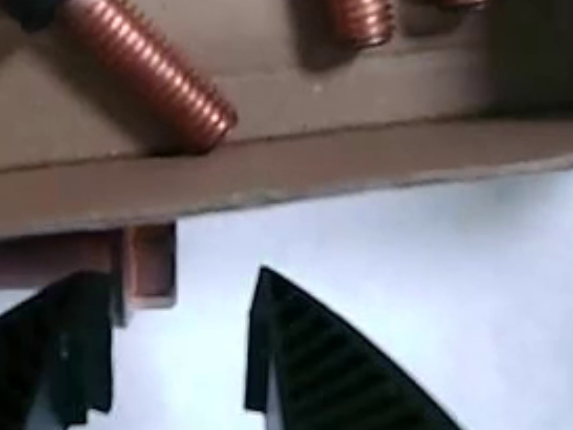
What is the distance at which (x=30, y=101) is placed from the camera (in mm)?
144

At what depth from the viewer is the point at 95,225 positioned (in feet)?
0.339

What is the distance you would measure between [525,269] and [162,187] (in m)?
0.074

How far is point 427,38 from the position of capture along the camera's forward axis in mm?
154

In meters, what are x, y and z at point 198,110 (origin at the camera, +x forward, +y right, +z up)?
(0.139, -0.013, 0.016)

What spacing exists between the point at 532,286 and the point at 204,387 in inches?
2.25

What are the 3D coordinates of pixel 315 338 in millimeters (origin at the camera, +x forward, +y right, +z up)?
(122, 4, -16)

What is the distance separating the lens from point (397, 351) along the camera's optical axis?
0.538ft

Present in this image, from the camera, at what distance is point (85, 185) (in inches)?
4.91

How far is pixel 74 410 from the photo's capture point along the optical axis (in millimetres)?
123

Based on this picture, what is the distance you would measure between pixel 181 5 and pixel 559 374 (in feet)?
0.291

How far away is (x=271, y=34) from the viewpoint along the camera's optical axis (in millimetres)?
150

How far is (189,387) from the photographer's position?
0.158 m

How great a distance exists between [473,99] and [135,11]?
0.188ft

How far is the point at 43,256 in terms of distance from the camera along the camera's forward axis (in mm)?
142

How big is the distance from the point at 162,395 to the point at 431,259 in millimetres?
50

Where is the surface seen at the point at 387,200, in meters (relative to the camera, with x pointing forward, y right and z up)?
(0.160, 0.016, 0.003)

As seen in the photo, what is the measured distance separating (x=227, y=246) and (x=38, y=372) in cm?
5.1
